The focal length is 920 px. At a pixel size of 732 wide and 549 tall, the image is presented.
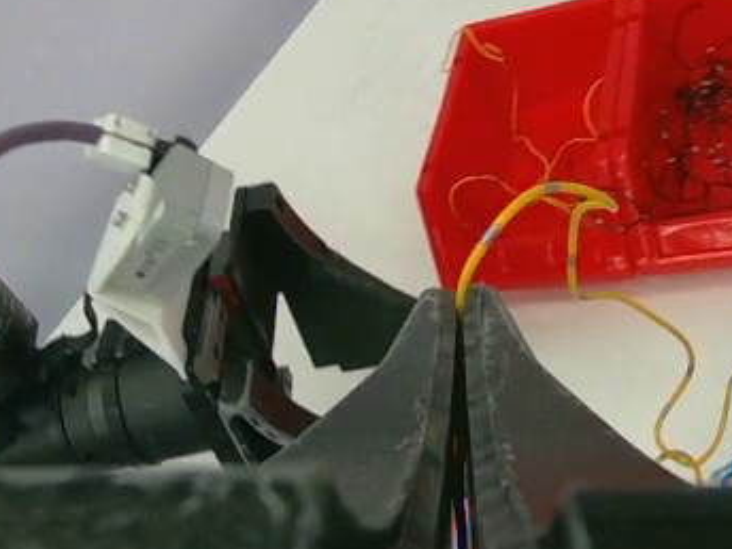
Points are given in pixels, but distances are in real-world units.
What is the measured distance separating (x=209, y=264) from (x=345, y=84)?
453mm

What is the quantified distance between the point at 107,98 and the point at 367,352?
1.669 feet

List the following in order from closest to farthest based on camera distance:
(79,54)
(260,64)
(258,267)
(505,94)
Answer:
(258,267)
(505,94)
(79,54)
(260,64)

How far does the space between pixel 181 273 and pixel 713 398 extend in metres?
0.272

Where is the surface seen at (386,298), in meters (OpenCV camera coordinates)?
(0.010, 0.011, 0.422)

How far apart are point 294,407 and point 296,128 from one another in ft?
1.578

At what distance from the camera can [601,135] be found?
0.478 meters

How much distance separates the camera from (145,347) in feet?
1.193

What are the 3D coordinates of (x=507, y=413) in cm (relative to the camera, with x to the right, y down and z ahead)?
(1.4, 1.4, 9.2)

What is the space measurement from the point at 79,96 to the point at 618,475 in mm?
824

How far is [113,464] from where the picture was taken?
0.372 m

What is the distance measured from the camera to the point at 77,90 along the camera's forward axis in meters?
0.829

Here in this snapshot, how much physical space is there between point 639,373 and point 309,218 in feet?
1.017

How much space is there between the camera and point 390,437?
87 millimetres

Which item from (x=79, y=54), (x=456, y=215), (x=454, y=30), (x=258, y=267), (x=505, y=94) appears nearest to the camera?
(x=258, y=267)

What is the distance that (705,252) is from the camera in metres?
0.460

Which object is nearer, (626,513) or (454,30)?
(626,513)

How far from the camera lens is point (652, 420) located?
463 mm

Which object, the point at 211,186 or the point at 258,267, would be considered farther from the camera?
the point at 258,267

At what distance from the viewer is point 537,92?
0.610 meters

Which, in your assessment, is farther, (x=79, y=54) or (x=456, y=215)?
(x=79, y=54)

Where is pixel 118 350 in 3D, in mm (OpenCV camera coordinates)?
(-93, 28, 367)

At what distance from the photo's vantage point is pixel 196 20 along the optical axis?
0.882m
